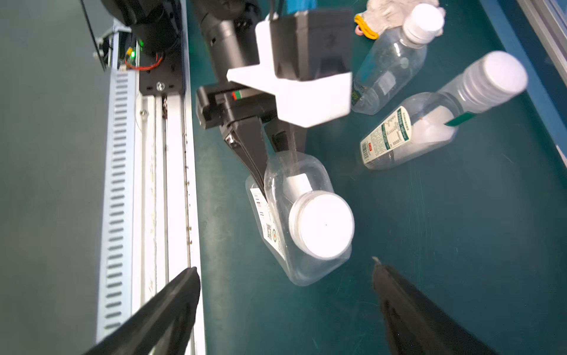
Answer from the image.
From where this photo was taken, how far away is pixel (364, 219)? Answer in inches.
13.1 inches
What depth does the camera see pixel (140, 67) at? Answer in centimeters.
34.3 centimeters
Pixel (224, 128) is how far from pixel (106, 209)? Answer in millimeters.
270 millimeters
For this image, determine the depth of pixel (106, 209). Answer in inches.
11.6 inches
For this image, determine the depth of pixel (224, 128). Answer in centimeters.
16.3 centimeters
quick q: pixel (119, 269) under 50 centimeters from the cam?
yep
